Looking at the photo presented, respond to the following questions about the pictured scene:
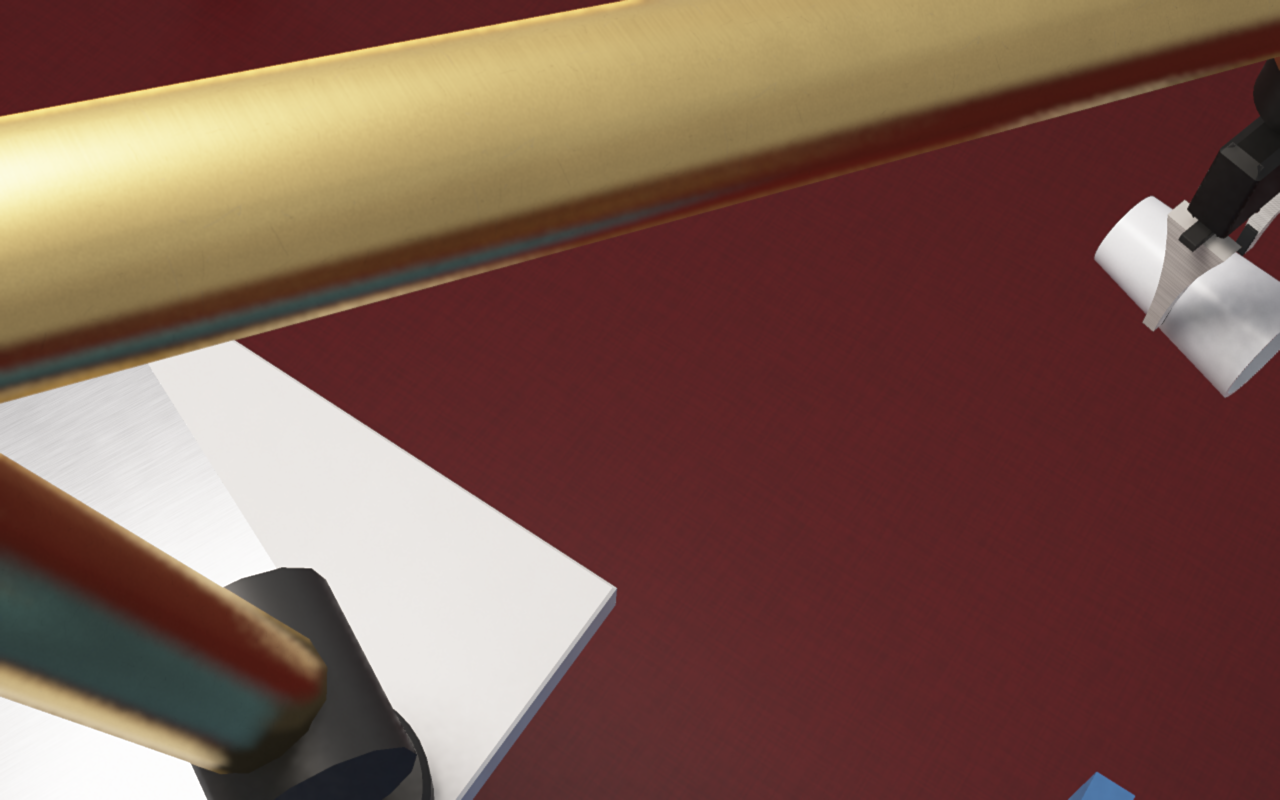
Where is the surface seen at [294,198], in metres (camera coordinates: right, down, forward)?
(-0.083, -0.049, 0.396)

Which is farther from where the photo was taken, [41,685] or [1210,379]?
[1210,379]

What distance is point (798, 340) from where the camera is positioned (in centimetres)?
196.6

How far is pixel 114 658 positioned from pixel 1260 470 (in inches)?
64.79

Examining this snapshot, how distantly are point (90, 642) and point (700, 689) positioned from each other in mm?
1288

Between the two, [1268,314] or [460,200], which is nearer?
[460,200]

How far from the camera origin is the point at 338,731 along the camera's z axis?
0.674 m

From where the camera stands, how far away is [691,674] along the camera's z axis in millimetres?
1760

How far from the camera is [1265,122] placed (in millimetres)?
766

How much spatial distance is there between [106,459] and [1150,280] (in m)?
0.601

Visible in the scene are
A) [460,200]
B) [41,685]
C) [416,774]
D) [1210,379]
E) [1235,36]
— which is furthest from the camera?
[1210,379]

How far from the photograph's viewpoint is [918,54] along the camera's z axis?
49.8 cm

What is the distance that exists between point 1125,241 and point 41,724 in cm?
64.5

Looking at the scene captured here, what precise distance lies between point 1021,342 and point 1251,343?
1.112 meters

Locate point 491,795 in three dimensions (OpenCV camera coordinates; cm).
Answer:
(-15.3, 40.6, 168.8)

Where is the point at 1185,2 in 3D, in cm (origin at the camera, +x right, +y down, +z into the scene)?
(18.6, -13.6, 56.0)

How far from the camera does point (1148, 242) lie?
0.907 meters

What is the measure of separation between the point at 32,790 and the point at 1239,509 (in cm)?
143.7

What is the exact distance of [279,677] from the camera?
0.635m

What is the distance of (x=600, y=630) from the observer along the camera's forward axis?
1.779 metres

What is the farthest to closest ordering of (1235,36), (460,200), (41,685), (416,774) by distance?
1. (416,774)
2. (1235,36)
3. (41,685)
4. (460,200)

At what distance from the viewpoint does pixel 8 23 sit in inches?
84.41
